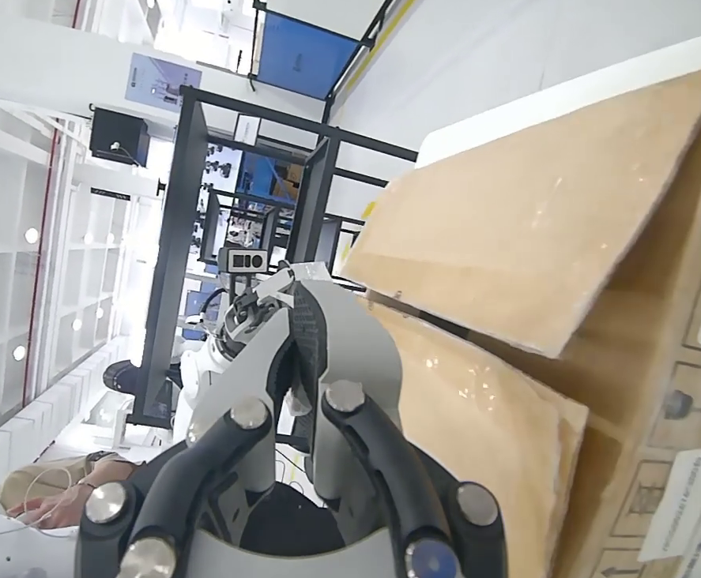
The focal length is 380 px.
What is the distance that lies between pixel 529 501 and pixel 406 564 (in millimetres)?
142

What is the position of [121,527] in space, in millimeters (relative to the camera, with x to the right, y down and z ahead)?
(-39, 41, 61)

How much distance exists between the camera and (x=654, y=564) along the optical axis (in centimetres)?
16.4

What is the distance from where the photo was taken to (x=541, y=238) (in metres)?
0.183

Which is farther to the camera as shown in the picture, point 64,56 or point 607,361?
point 64,56

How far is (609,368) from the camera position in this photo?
0.523 ft

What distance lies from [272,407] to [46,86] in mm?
3881

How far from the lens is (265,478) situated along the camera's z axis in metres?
0.085

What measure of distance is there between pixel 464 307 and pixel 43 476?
37.76 inches

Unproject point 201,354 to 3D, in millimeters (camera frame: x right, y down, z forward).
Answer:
(-206, 93, 514)

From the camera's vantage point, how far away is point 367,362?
3.76 inches

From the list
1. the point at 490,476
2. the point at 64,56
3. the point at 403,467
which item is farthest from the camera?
the point at 64,56

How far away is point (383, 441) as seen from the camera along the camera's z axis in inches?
3.02

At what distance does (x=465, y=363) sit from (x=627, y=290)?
9.3cm

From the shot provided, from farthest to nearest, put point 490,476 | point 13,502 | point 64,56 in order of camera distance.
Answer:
point 64,56
point 13,502
point 490,476

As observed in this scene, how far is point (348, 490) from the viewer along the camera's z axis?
0.084 metres

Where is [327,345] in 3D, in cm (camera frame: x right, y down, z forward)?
(-0.6, 1.4, 9.6)

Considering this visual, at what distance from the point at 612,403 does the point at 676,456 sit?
0.033 m

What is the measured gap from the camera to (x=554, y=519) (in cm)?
15.7

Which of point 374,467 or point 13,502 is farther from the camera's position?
point 13,502

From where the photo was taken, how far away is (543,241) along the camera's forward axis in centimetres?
18.2

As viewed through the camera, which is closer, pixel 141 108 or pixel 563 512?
pixel 563 512

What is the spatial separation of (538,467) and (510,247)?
101 millimetres
